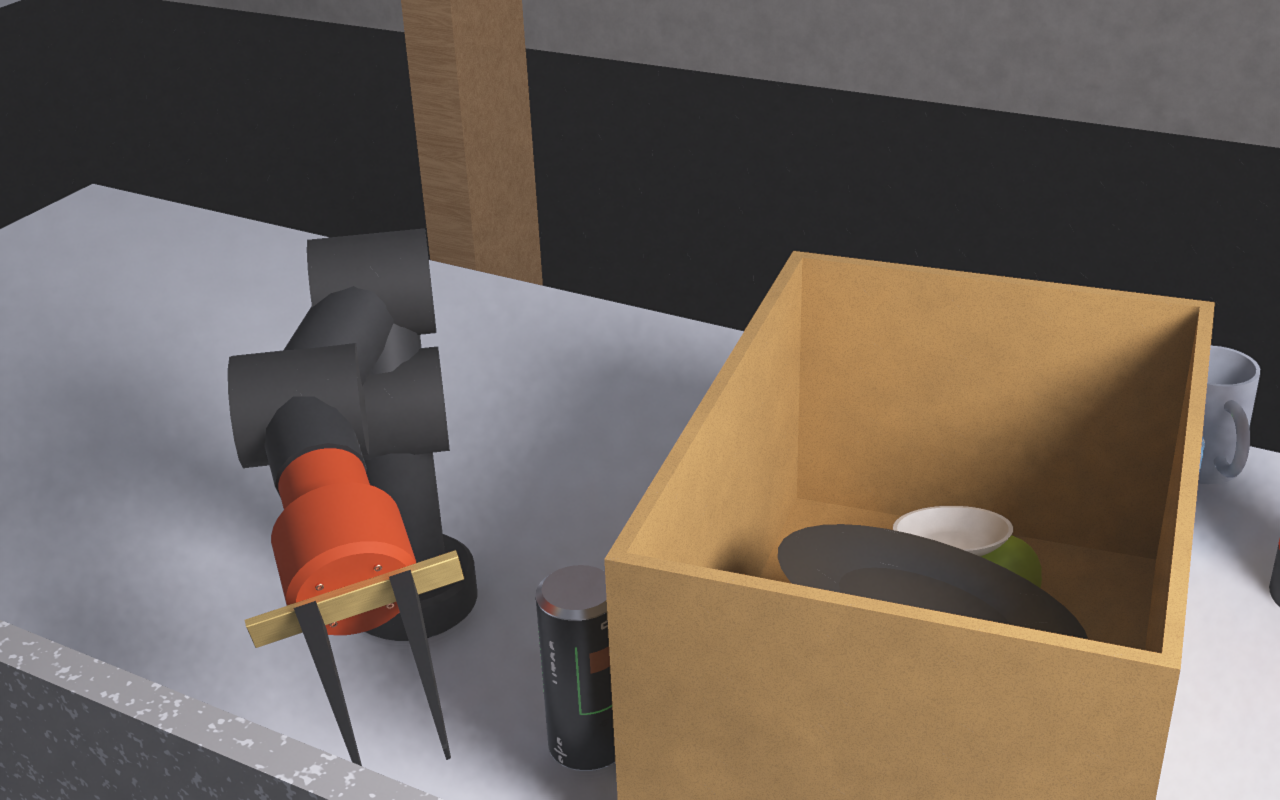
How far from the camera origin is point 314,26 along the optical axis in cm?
517.7

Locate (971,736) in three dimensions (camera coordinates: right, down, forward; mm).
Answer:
(175, 178, 824)

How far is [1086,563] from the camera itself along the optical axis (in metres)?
1.184

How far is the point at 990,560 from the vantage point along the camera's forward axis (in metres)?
1.097

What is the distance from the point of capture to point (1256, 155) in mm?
3992

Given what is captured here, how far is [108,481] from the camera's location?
1.331m

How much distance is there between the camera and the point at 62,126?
4.454m

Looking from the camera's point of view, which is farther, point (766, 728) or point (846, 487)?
point (846, 487)

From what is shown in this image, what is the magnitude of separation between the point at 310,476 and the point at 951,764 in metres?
0.405

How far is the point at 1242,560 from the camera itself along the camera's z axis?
118.6cm

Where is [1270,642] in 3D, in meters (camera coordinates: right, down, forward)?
(0.447, 0.172, 1.104)

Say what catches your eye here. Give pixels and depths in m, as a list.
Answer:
- can [576, 667]: 0.967 m

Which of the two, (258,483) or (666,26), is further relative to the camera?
(666,26)

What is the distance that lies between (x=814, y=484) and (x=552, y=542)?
21.6 centimetres

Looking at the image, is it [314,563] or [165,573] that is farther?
[165,573]

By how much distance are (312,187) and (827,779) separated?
336.7cm

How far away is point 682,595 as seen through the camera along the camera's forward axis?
84.3 cm

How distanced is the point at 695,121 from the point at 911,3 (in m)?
0.673
